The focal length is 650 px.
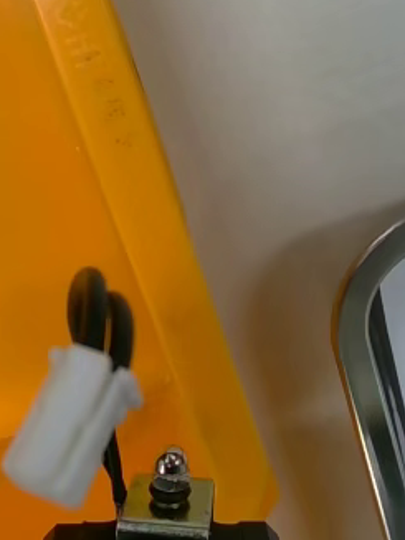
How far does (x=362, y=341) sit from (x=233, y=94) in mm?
92

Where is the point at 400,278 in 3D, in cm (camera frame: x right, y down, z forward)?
(7.3, 0.3, 24.4)

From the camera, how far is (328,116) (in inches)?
8.76

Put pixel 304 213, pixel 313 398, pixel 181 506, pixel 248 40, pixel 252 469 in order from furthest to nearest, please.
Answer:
pixel 313 398
pixel 304 213
pixel 248 40
pixel 252 469
pixel 181 506

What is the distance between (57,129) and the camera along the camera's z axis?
0.688 feet

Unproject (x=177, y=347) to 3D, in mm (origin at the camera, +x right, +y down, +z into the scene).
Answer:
(-7, 20, 169)

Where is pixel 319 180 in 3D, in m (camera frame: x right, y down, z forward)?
(0.041, -0.032, 0.230)

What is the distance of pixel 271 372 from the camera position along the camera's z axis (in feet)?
0.832

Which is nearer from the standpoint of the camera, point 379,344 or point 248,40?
point 248,40

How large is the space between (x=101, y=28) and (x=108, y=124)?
2.1 cm

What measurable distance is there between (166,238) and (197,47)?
0.270ft

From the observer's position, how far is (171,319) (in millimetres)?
166

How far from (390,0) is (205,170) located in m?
0.082

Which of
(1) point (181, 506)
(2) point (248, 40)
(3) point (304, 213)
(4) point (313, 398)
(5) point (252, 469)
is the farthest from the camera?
(4) point (313, 398)

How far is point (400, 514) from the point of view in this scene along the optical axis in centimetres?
24.6

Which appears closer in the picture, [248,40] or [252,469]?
[252,469]

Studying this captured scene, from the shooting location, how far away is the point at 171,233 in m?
0.159

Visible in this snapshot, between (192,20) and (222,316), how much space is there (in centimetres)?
10.5

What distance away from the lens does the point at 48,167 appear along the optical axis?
0.701 ft

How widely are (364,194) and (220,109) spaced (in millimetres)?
60

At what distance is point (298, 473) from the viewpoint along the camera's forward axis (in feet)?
0.889

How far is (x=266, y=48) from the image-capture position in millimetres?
212

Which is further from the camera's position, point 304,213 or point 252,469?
point 304,213
